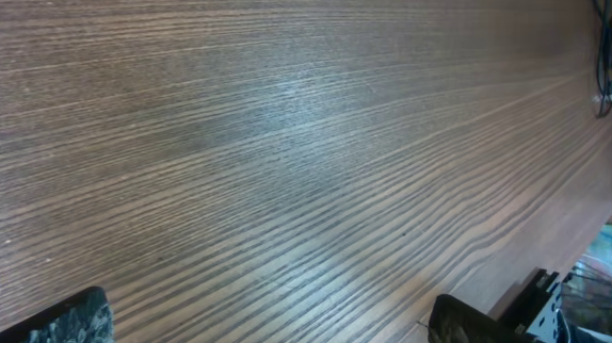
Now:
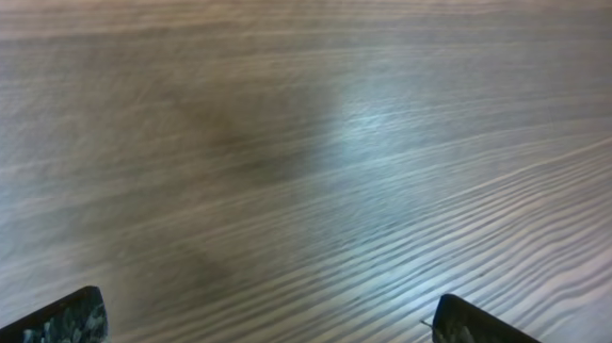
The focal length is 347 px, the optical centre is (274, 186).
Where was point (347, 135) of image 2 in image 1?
[264, 101]
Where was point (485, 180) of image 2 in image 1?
[404, 144]
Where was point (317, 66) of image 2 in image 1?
[227, 28]
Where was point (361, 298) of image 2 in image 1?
[288, 266]
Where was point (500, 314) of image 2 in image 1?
[421, 269]
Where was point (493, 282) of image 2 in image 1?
[414, 240]
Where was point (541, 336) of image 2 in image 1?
[456, 285]
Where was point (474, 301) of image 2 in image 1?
[398, 259]
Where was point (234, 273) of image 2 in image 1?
[148, 251]
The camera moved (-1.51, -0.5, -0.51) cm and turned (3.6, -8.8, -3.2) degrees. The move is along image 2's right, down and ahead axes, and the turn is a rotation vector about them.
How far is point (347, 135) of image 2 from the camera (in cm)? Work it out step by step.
Match in image 1: (264, 101)
Lens distortion: small
With the camera's turn undone = (264, 101) rotated by (-3.6, 8.8, 3.2) degrees = (321, 124)
Disparity in x = 321 - 347 = -26 px
Pixels from centre = 321 - 274 = 47 px
Depth = (focal length * move right - pixels from centre * move ahead) / disparity = (347 * (-1.51) - 47 * (-0.51)) / (-26) = (-523.97 - (-23.97)) / (-26) = -500 / (-26) = 19.2 cm
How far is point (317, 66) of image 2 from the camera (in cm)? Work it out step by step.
Match in image 1: (227, 28)
Lens distortion: small
With the camera's turn undone = (227, 28) rotated by (-3.6, 8.8, 3.2) degrees = (289, 54)
Disparity in x = 289 - 317 = -28 px
Pixels from centre = 289 - 274 = 15 px
Depth = (focal length * move right - pixels from centre * move ahead) / disparity = (347 * (-1.51) - 15 * (-0.51)) / (-28) = (-523.97 - (-7.65)) / (-28) = -516.32 / (-28) = 18.4 cm
